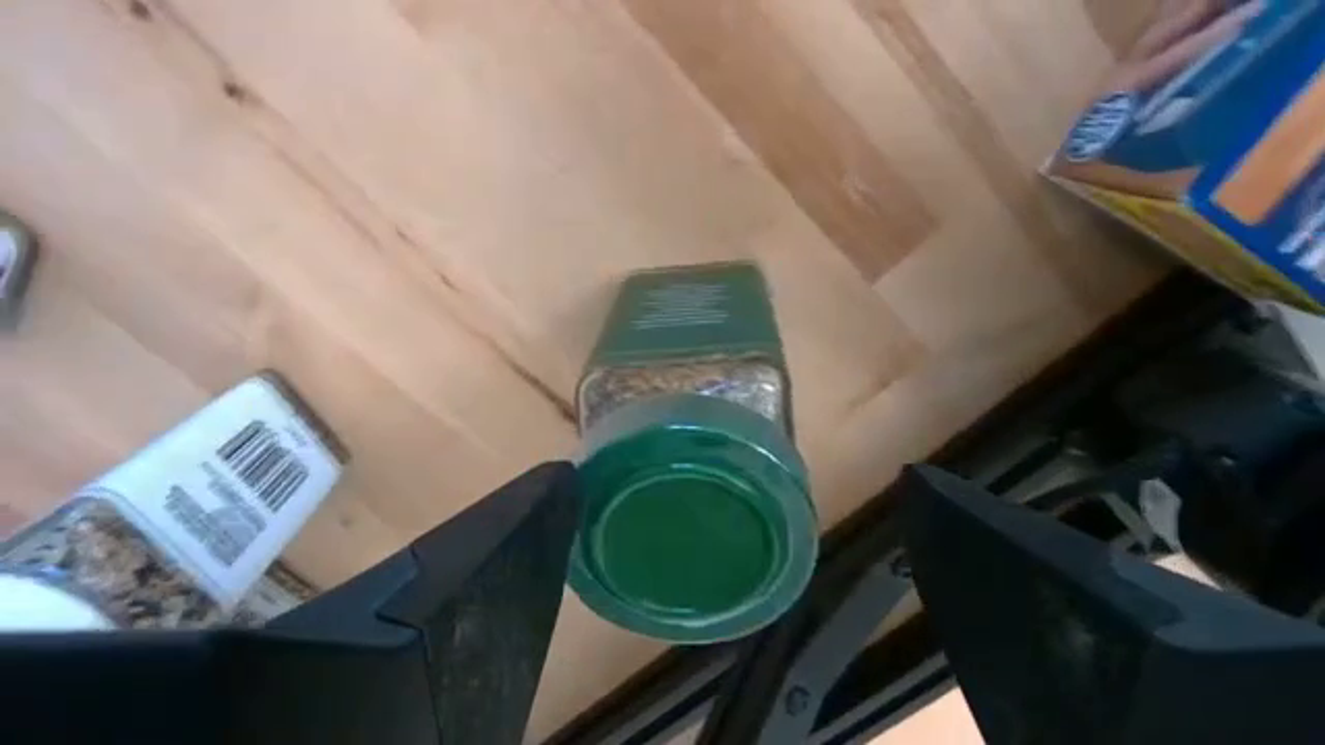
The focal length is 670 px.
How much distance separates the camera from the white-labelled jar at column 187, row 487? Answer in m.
0.164 metres

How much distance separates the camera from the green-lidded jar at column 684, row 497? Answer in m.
0.106 metres

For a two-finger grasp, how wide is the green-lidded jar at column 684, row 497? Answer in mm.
37 millimetres

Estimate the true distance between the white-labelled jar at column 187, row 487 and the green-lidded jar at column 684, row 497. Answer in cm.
13.5 centimetres

